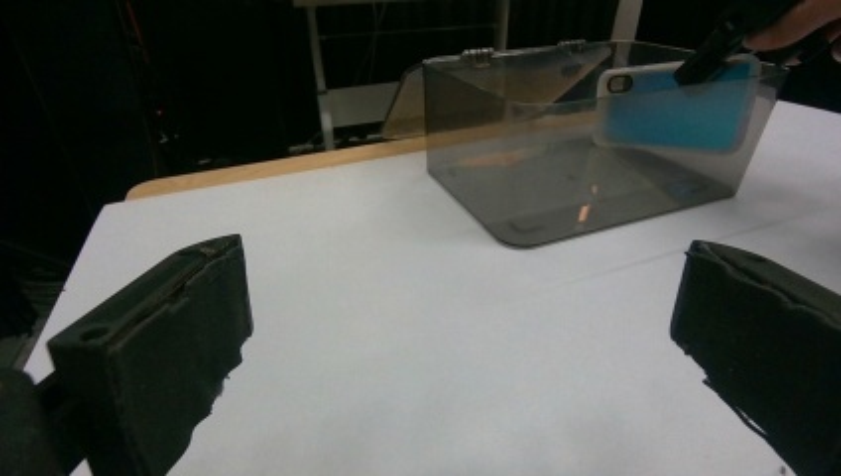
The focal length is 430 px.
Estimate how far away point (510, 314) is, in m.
0.242
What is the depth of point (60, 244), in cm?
129.0
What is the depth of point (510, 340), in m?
0.225
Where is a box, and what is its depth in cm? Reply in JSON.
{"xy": [576, 147], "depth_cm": 26.4}
